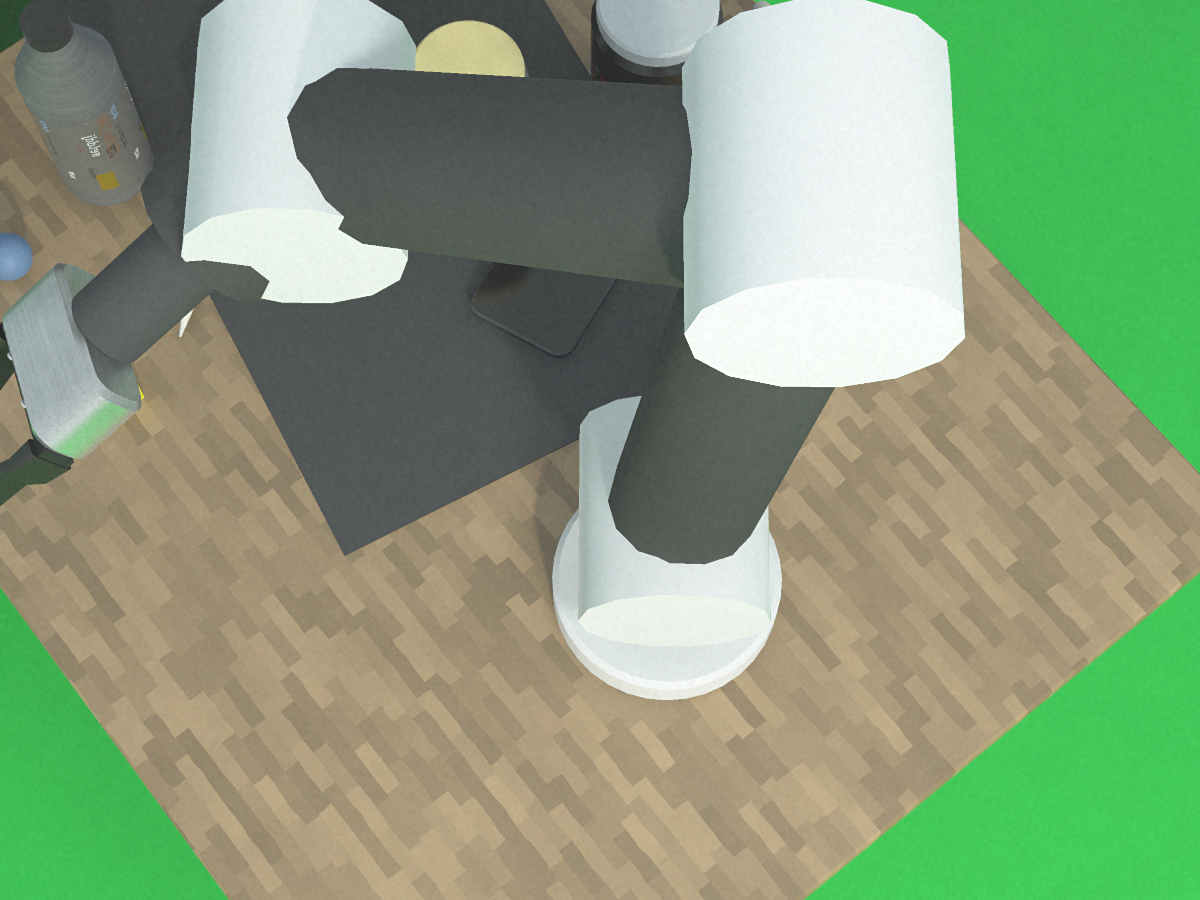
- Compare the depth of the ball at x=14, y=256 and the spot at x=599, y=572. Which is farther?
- The ball at x=14, y=256
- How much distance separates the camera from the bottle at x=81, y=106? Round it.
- 1.4 meters
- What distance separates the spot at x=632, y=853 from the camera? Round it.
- 1.3 meters
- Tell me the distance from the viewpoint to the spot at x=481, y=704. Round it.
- 1.4 meters
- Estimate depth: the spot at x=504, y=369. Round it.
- 1.4 meters
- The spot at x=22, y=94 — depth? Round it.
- 1.4 meters
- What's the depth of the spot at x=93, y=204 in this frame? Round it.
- 1.5 meters
